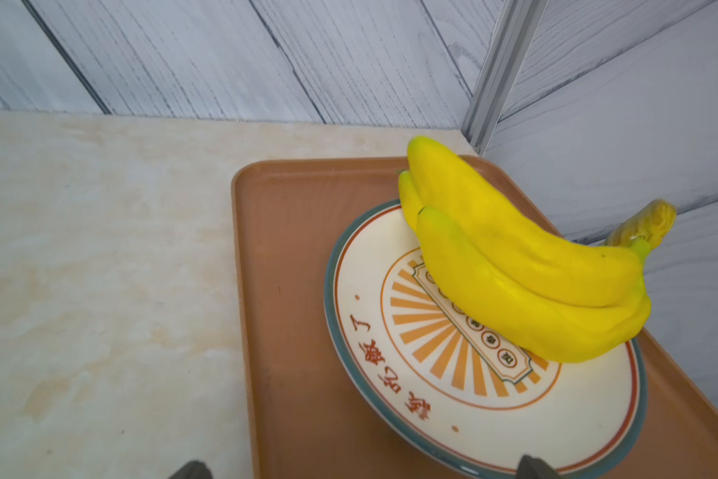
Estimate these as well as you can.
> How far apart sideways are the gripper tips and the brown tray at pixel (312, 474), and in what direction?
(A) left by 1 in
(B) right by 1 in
(A) left by 1 in
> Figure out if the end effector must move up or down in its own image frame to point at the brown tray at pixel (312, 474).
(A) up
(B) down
(B) down
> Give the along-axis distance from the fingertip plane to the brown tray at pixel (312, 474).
1 in
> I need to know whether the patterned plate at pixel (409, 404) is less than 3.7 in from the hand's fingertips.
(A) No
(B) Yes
(B) Yes
